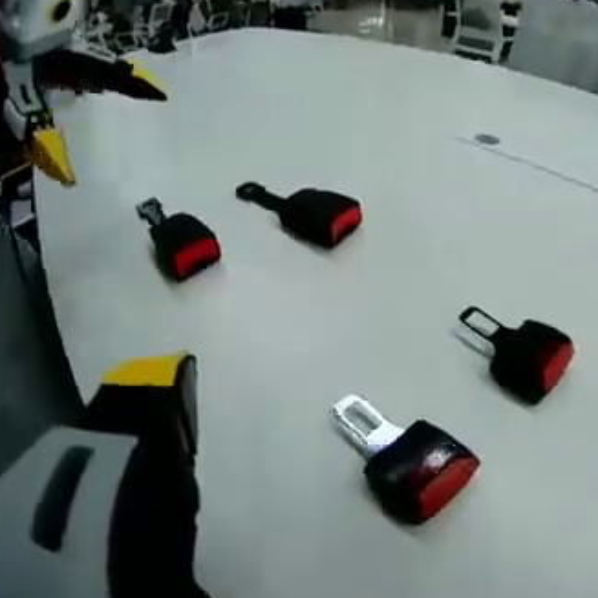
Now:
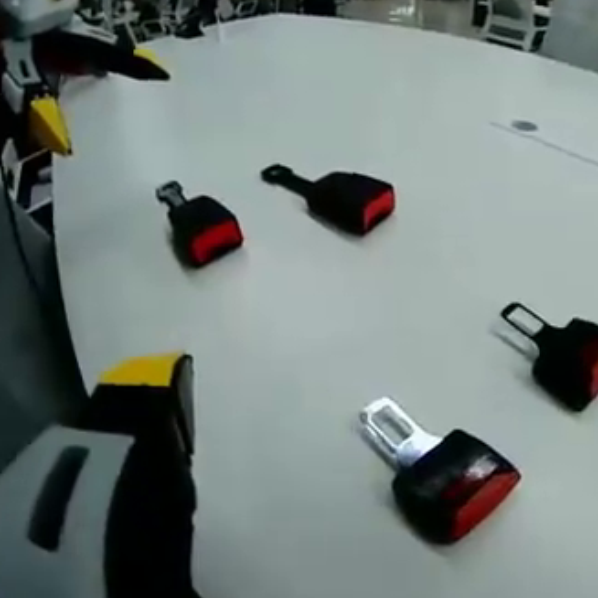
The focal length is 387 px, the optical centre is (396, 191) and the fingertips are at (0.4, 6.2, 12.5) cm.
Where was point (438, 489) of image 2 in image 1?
[404, 474]
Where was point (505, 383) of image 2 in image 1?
[465, 379]
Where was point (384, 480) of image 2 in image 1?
[357, 468]
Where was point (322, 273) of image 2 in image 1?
[294, 285]
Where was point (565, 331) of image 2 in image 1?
[519, 332]
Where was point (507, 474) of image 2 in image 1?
[466, 459]
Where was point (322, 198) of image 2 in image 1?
[294, 214]
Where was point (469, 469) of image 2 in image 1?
[431, 454]
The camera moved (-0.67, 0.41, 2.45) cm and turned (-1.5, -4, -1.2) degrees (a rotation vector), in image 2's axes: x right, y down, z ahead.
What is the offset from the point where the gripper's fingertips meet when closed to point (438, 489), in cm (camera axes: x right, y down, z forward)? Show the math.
Same point in image 1: (404, 474)
Lens distortion: too large to triangulate
Depth by eye ≈ 13.2 cm
Right of the camera ≈ 1.8 cm
Down from the camera ≈ 13.0 cm
Offset = (right, down, depth) - fingertips = (1.8, 13.0, 13.2) - (0.4, 6.2, 12.5) = (1.4, 6.8, 0.7) cm
Would closing now pinch that exact spot? no
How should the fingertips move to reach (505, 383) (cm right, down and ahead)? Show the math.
Same point in image 1: (465, 379)
Lens distortion: too large to triangulate
Depth by eye ≈ 21.1 cm
Right of the camera ≈ 6.7 cm
Down from the camera ≈ 11.8 cm
Offset = (right, down, depth) - fingertips = (6.7, 11.8, 21.1) - (0.4, 6.2, 12.5) = (6.3, 5.6, 8.6) cm
Would closing now pinch that exact spot? no
